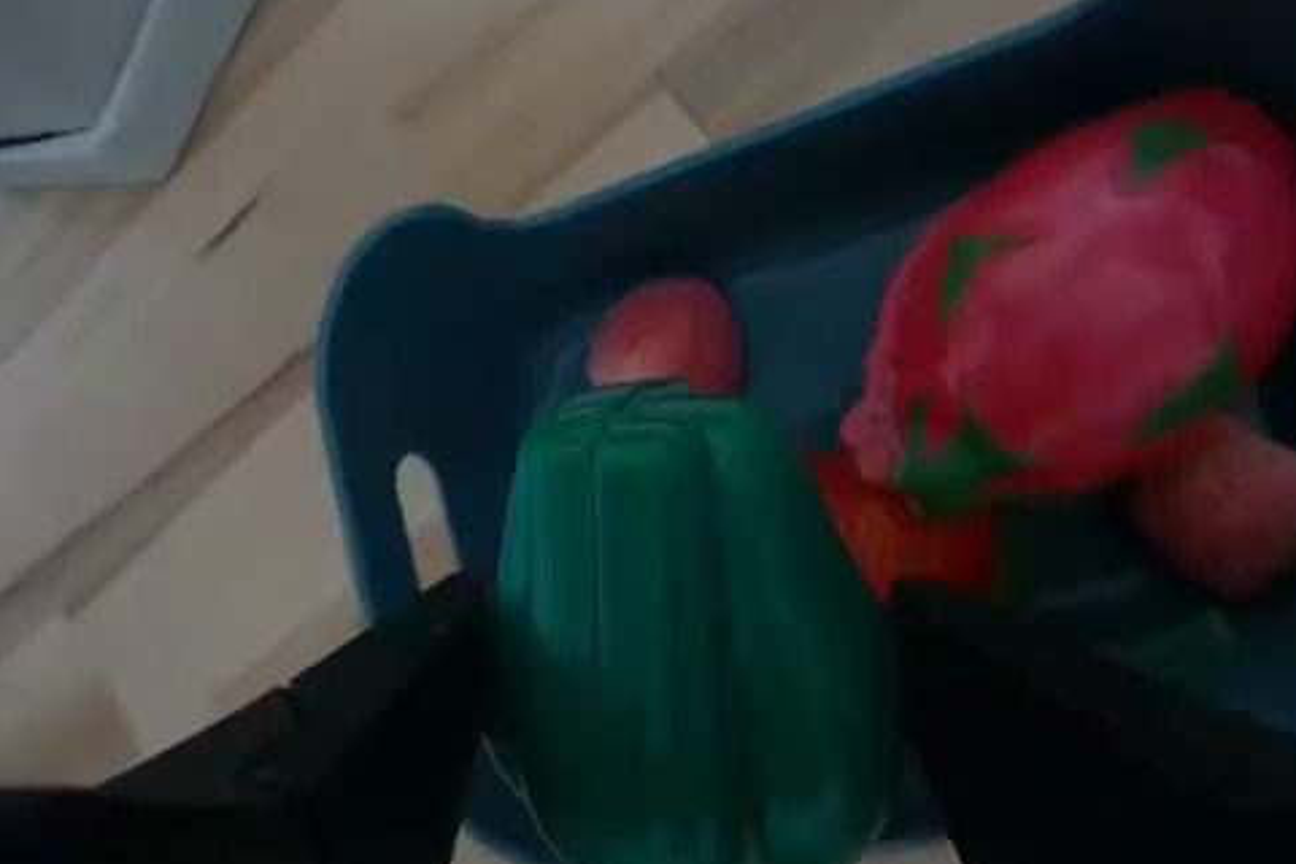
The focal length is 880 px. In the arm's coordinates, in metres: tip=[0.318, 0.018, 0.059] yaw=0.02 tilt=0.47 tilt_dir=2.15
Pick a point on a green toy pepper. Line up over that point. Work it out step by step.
Green toy pepper: pixel (681, 557)
Spot straight below the gripper: (689, 622)
Offset right in the image ≈ 0.004 m
Offset up in the image ≈ 0.009 m
Image right, in the arm's axes = (cos(yaw), sin(yaw)) = (cos(0.02), sin(0.02)) = (1.000, 0.020)
Image up, in the arm's axes = (-sin(yaw), cos(yaw)) = (-0.020, 1.000)
Move = offset right * image right + offset up * image up = 0.004 * (1.000, 0.020) + 0.009 * (-0.020, 1.000) = (0.004, 0.009) m
Goal = tip + move = (0.318, 0.018) + (0.004, 0.009) = (0.322, 0.027) m
Length of the move = sqrt(0.004^2 + 0.009^2) = 0.010 m
Lined up before moving (within 0.02 m)? 0.010 < 0.02, so yes
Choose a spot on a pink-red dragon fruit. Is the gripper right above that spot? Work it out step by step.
Pink-red dragon fruit: pixel (1092, 287)
Spot straight below the gripper: (689, 622)
Offset right in the image ≈ 0.051 m
Offset up in the image ≈ 0.042 m
Image right, in the arm's axes = (cos(yaw), sin(yaw)) = (cos(0.02), sin(0.02)) = (1.000, 0.020)
Image up, in the arm's axes = (-sin(yaw), cos(yaw)) = (-0.020, 1.000)
Move = offset right * image right + offset up * image up = 0.051 * (1.000, 0.020) + 0.042 * (-0.020, 1.000) = (0.050, 0.043) m
Goal = tip + move = (0.318, 0.018) + (0.050, 0.043) = (0.368, 0.061) m
Length of the move = sqrt(0.050^2 + 0.043^2) = 0.066 m
Lined up (within 0.02 m)? 0.066 >= 0.02, so no
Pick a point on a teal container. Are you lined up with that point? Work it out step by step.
Teal container: pixel (373, 328)
Spot straight below the gripper: (689, 622)
Offset right in the image ≈ -0.054 m
Offset up in the image ≈ 0.044 m
Image right, in the arm's axes = (cos(yaw), sin(yaw)) = (cos(0.02), sin(0.02)) = (1.000, 0.020)
Image up, in the arm's axes = (-sin(yaw), cos(yaw)) = (-0.020, 1.000)
Move = offset right * image right + offset up * image up = -0.054 * (1.000, 0.020) + 0.044 * (-0.020, 1.000) = (-0.055, 0.043) m
Goal = tip + move = (0.318, 0.018) + (-0.055, 0.043) = (0.263, 0.061) m
Length of the move = sqrt((-0.055)^2 + 0.043^2) = 0.070 m
Lined up (within 0.02 m)? 0.070 >= 0.02, so no
